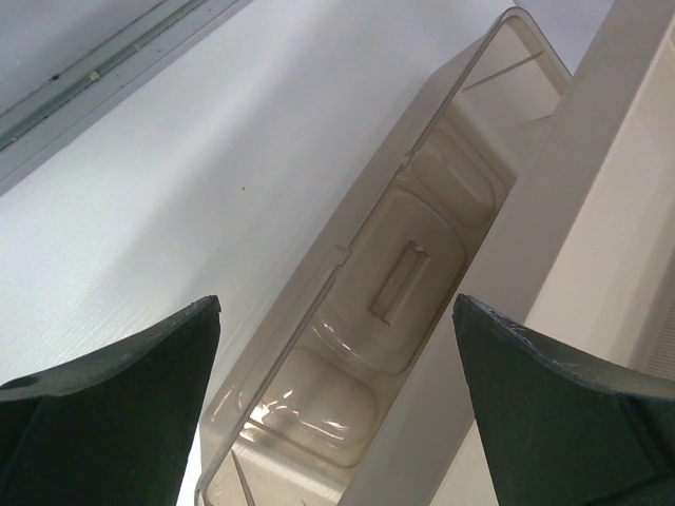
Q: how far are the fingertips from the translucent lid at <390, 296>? around 26.1 cm
